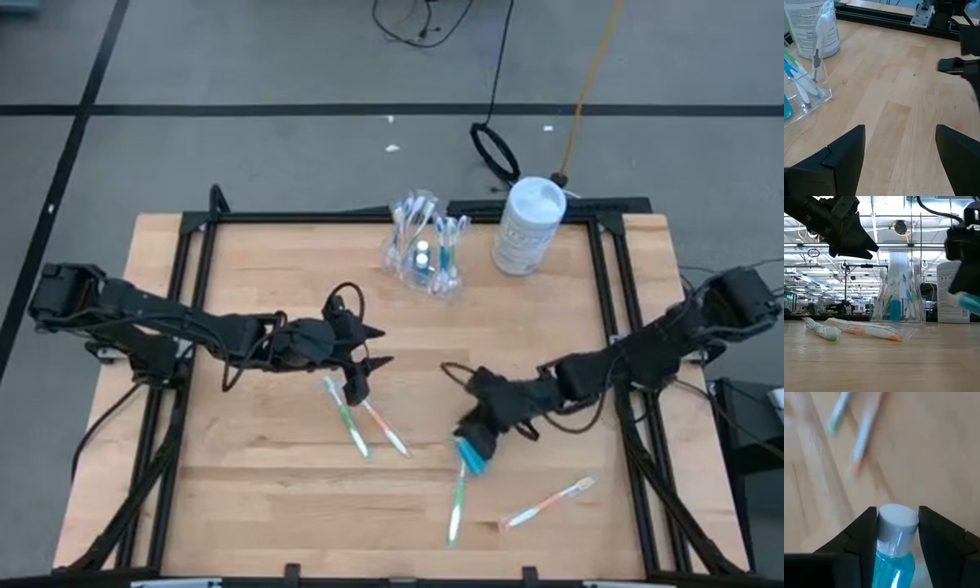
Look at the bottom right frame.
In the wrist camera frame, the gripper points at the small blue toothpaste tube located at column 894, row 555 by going down.
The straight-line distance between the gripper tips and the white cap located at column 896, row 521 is 13 mm.
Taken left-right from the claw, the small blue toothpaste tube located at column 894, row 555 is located 2 mm left.
